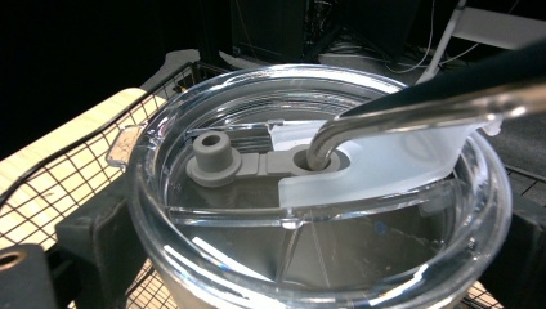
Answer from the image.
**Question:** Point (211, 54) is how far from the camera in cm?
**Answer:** around 152 centimetres

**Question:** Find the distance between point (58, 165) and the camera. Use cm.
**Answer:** around 38 centimetres

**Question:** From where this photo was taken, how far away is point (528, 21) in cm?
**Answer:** around 131 centimetres

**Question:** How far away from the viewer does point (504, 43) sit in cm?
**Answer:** around 139 centimetres

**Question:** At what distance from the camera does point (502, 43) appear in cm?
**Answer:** around 139 centimetres

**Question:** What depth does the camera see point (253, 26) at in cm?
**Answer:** around 157 centimetres

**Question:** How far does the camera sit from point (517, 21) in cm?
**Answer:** around 133 centimetres

